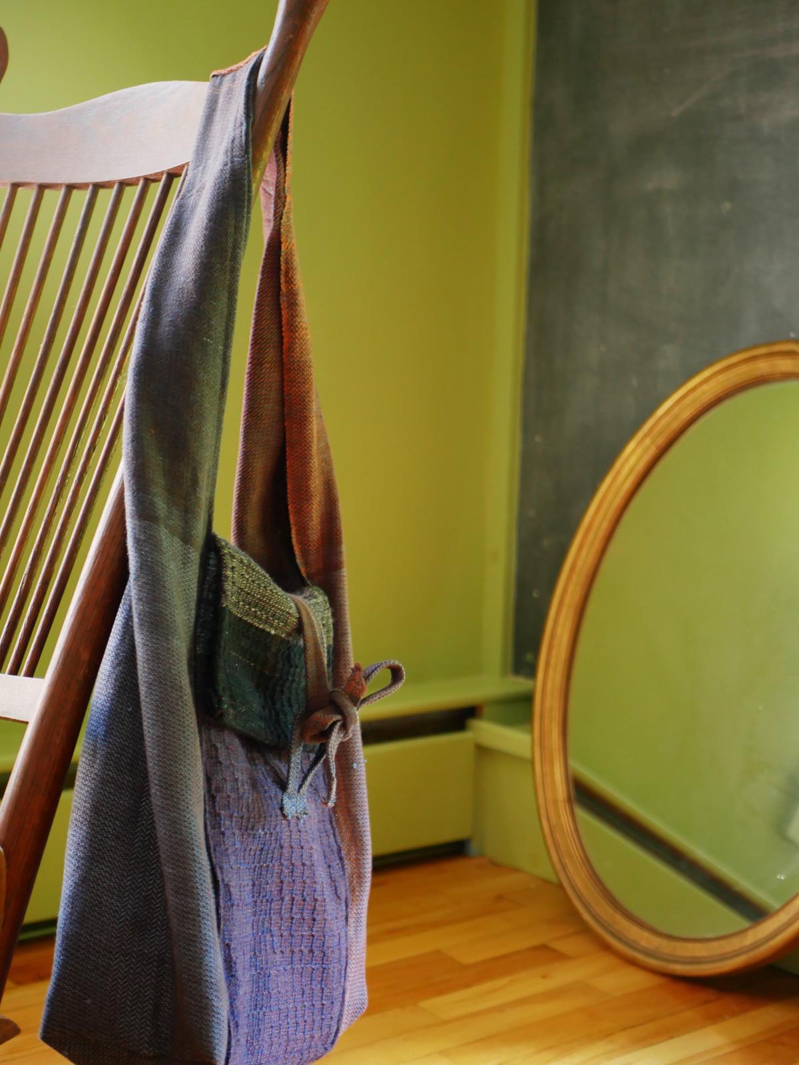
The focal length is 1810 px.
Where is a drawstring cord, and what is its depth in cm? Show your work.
Position in the image: (327, 715)
Endpoints: (301, 817), (309, 608)
Apparent size = √((309 − 301)² + (817 − 608)²) = 209 px
Physical size ≈ 14.1 cm
Depth = focal length × physical size / apparent size = 1810 × 14.1 / 209 = 122.1 cm
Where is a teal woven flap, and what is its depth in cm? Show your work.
Position in the image: (254, 644)
Endpoints: (235, 546), (275, 746)
Apparent size = √((275 − 235)² + (746 − 546)²) = 204 px
Physical size ≈ 13.4 cm
Depth = focal length × physical size / apparent size = 1810 × 13.4 / 204 = 118.9 cm
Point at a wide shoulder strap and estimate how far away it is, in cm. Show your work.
Position in the image: (288, 427)
Endpoints: (288, 112), (335, 683)
Apparent size = √((335 − 288)² + (683 − 112)²) = 573 px
Physical size ≈ 40.3 cm
Depth = focal length × physical size / apparent size = 1810 × 40.3 / 573 = 127.3 cm
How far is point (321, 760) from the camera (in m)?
1.23
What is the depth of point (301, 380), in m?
1.27
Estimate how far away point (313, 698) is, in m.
1.23
